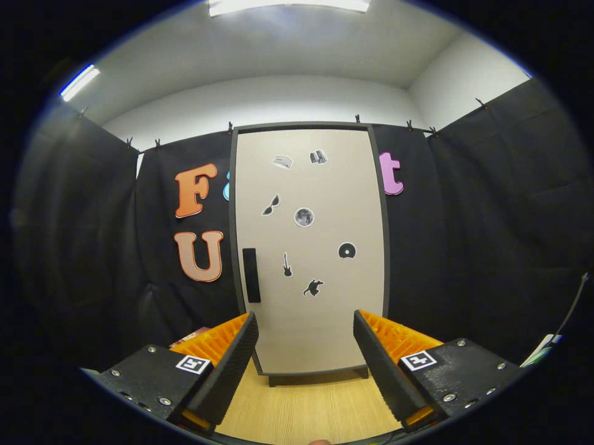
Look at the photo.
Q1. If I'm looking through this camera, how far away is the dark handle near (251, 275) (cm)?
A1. approx. 42.3 centimetres

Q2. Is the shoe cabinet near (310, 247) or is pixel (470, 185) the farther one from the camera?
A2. pixel (470, 185)

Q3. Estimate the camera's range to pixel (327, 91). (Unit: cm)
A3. approx. 136.5 centimetres

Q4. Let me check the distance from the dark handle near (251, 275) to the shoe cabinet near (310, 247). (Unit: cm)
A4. approx. 14.9 centimetres

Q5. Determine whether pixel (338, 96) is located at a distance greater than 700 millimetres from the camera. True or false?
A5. true

